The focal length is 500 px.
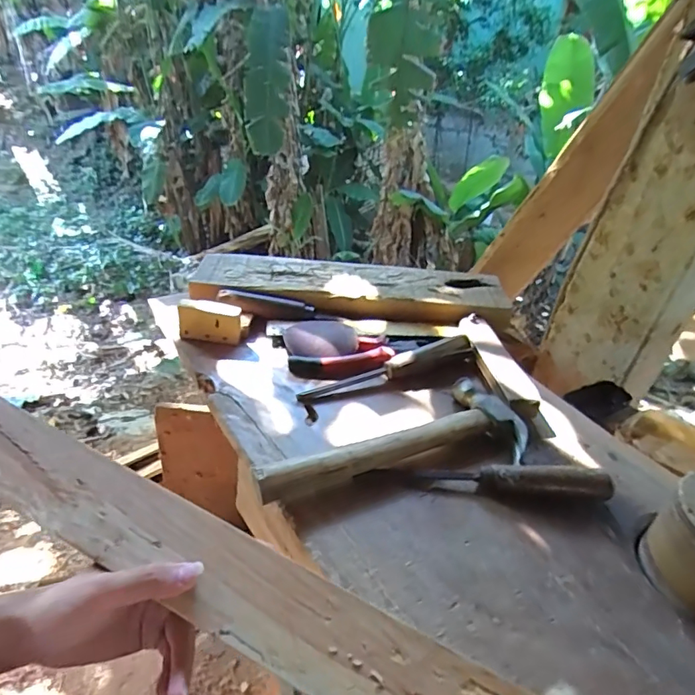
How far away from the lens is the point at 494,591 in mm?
389

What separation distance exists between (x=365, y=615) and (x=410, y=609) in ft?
0.230

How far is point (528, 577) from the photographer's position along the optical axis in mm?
402

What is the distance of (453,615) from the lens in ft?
1.222

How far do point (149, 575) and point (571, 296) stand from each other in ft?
2.442

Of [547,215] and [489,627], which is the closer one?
[489,627]

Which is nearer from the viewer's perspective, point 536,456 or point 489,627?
point 489,627

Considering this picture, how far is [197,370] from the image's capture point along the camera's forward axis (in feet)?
1.944

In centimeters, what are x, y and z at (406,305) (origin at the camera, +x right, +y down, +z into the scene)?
(8.2, -5.9, 69.8)

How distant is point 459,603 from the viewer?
0.380 m

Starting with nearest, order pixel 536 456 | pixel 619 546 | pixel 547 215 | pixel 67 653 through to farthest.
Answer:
1. pixel 67 653
2. pixel 619 546
3. pixel 536 456
4. pixel 547 215

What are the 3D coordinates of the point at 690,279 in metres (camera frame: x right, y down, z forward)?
(0.468, -0.093, 0.679)

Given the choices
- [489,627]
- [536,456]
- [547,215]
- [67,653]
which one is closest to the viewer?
[67,653]

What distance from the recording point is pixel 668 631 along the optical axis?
377 mm

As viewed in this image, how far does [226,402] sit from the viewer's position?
547 millimetres

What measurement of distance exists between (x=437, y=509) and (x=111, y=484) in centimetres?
27.3

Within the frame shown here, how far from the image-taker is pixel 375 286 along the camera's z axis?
72.3 cm

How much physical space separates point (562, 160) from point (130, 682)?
4.085 ft

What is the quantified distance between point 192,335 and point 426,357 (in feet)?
0.969

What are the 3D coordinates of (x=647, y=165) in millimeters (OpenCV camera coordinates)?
(409, -248, 678)

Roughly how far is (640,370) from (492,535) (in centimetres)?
49.4

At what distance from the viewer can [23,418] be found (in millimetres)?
409

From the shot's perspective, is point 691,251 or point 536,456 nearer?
point 536,456
